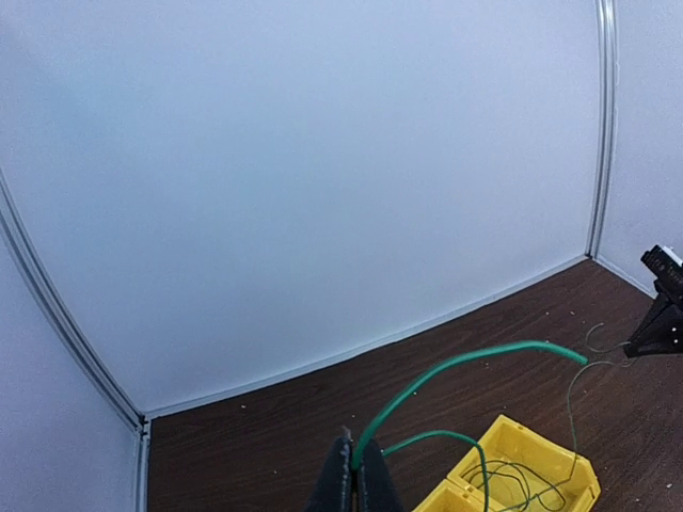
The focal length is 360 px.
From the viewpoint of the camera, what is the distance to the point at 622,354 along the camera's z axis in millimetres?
536

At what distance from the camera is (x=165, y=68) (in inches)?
15.53

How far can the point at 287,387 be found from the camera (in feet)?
2.092

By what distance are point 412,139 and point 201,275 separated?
41.0cm

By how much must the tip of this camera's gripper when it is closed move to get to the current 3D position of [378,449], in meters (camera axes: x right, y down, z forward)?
(0.006, -0.007, -0.010)

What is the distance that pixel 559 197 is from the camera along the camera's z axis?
2.398ft

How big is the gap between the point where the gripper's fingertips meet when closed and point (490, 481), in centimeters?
44.5

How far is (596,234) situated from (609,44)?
1.615 feet

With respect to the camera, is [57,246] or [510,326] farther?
[510,326]

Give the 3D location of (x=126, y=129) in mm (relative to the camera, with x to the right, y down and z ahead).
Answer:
(-314, -193, 411)

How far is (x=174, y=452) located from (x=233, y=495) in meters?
0.153

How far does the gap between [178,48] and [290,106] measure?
0.185 metres

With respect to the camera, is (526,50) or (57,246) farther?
(526,50)

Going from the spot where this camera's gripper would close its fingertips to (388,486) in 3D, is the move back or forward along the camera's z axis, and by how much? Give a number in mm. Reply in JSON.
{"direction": "back", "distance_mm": 27}

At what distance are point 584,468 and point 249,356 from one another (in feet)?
1.898

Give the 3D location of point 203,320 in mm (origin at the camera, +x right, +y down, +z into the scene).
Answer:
(-255, 92, 583)

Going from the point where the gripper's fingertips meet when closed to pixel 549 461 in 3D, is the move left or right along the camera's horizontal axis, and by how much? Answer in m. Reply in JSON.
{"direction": "right", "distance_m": 0.258}

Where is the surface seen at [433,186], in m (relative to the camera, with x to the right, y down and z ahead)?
(0.147, -0.143, 0.613)

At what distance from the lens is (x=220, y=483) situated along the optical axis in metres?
0.470

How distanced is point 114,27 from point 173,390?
25.17 inches

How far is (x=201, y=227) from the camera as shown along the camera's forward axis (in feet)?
1.687

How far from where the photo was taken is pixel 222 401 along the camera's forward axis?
2.047ft

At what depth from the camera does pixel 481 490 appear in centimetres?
40.4

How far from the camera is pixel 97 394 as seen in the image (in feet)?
1.722

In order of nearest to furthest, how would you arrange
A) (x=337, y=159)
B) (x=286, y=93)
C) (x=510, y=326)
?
1. (x=286, y=93)
2. (x=337, y=159)
3. (x=510, y=326)

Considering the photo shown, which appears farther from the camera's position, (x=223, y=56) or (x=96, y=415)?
(x=96, y=415)

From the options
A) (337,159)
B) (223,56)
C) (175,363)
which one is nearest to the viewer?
(223,56)
